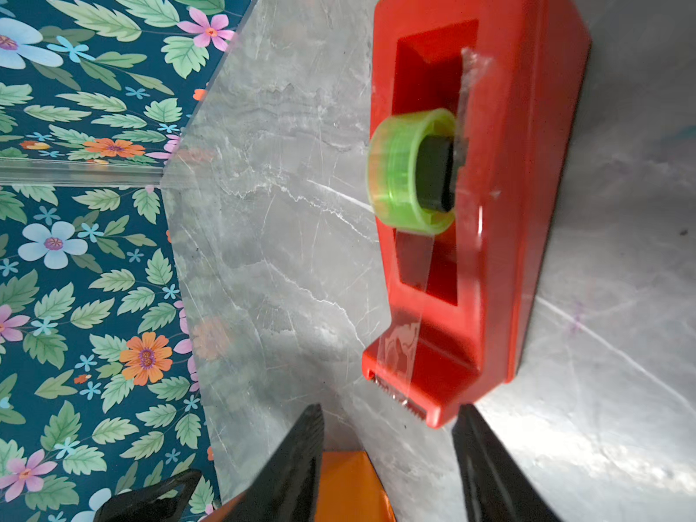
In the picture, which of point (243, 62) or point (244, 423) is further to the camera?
point (244, 423)

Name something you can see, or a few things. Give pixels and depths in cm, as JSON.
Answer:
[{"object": "red tape dispenser", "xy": [538, 203], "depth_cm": 10.3}]

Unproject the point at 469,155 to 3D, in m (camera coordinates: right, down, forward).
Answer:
(0.036, -0.029, 0.081)

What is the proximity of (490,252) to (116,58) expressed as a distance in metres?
0.52

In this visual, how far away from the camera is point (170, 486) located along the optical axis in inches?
11.46

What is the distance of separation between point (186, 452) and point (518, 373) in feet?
2.78

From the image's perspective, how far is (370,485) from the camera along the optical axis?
0.812 ft

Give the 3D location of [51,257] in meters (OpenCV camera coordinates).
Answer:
(-0.574, -0.009, 0.664)

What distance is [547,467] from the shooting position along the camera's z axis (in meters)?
0.14

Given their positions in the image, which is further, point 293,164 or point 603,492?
point 293,164

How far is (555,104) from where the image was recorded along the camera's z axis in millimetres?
90

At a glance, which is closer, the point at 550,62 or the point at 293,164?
the point at 550,62

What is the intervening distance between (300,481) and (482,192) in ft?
0.28

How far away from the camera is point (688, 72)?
83 millimetres

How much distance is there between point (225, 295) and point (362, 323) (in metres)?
0.32

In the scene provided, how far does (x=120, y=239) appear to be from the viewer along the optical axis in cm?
72.7

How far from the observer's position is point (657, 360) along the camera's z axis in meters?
0.10

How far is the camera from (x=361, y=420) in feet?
0.85
